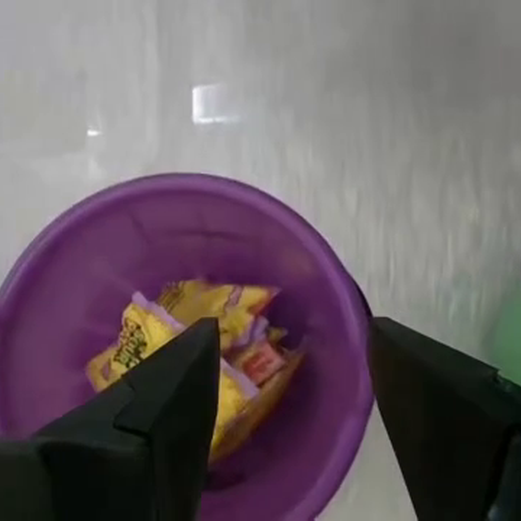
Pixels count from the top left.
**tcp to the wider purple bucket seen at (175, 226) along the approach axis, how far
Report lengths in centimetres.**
13.5

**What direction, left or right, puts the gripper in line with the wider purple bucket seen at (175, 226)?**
left

